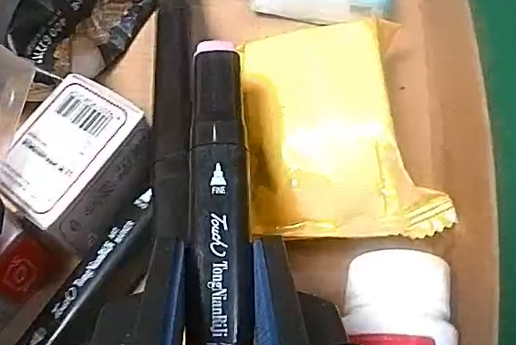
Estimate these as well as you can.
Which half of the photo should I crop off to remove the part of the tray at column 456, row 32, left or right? right
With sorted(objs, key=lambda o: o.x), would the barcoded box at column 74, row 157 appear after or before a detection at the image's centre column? before
